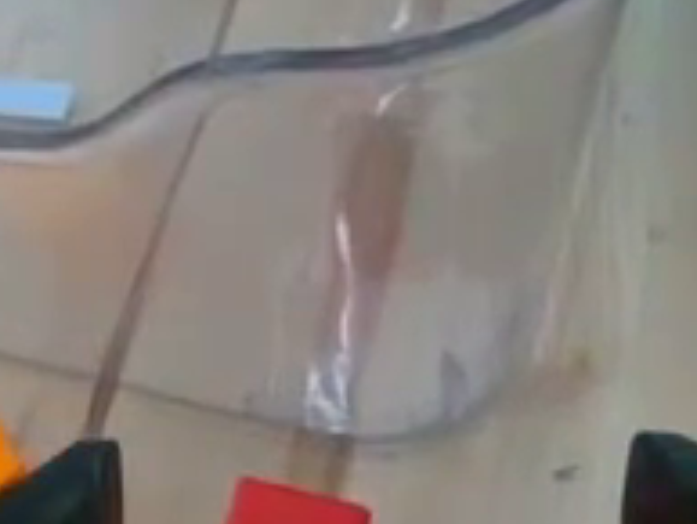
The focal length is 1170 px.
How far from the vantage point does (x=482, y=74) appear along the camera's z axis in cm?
23.4

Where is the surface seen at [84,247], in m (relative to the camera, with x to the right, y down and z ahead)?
(-0.050, -0.003, 0.220)

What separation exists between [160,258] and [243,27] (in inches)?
2.31

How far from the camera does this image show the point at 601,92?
23.0 centimetres

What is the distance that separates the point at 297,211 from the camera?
22.0cm

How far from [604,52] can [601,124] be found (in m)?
0.02

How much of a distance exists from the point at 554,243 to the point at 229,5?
89 millimetres

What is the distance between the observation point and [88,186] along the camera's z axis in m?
0.23

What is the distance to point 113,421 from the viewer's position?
20.1 centimetres

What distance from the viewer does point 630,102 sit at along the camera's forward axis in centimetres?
22.7

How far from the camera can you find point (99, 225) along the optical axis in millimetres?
222

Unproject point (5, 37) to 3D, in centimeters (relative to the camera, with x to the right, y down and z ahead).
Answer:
(-7.5, -4.9, 25.2)

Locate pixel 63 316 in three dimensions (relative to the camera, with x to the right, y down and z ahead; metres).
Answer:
(-0.053, 0.010, 0.213)

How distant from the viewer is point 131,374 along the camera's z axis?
0.673 ft

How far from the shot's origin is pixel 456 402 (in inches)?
7.76
